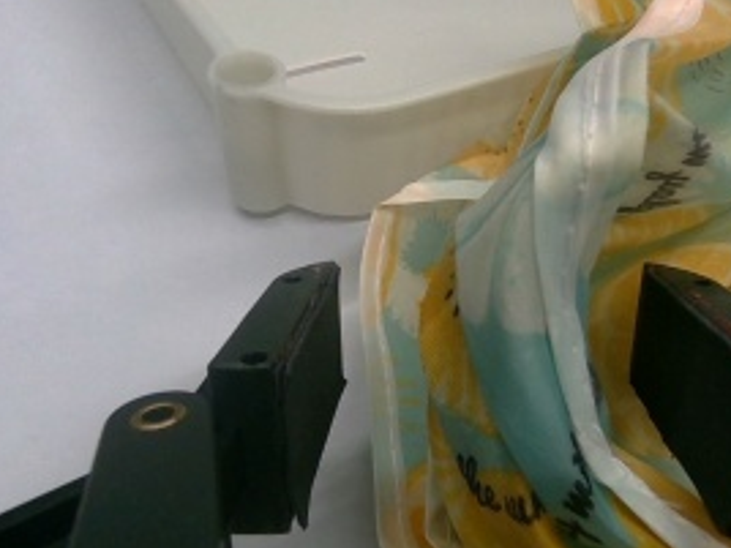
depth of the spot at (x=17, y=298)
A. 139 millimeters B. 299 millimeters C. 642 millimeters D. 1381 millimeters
A. 139 millimeters
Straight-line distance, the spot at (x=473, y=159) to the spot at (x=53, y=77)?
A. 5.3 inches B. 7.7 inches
A. 5.3 inches
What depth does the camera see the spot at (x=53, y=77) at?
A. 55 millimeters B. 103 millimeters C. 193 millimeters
C. 193 millimeters
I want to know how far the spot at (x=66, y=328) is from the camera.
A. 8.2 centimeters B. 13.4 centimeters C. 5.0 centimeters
B. 13.4 centimeters
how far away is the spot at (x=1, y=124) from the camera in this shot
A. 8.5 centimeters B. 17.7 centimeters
B. 17.7 centimeters
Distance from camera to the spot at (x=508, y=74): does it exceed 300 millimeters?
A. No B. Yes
A. No
